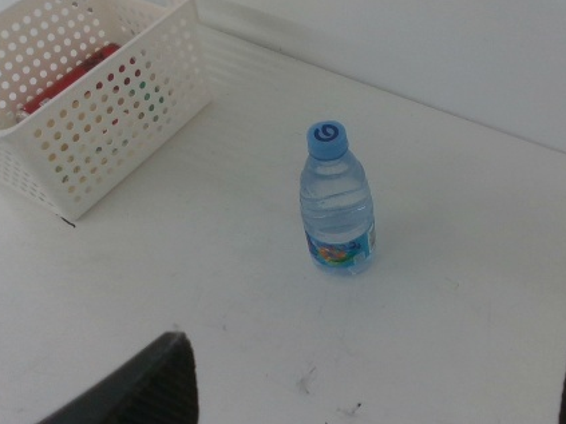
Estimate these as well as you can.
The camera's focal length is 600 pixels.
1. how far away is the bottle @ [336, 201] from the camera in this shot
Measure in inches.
approx. 19.8 inches
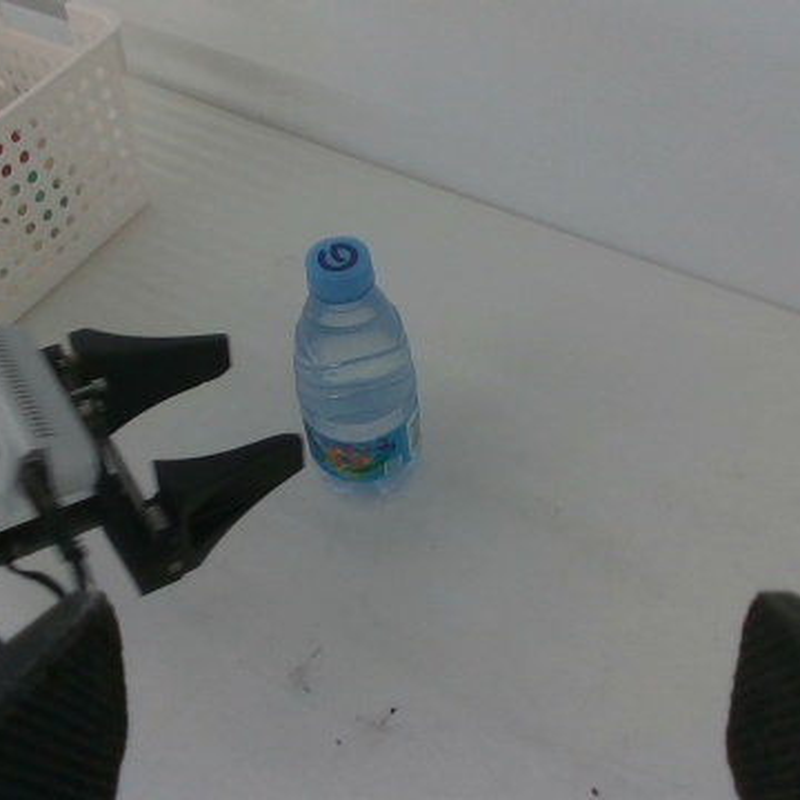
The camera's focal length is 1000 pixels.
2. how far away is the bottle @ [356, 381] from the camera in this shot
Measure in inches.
approx. 19.9 inches
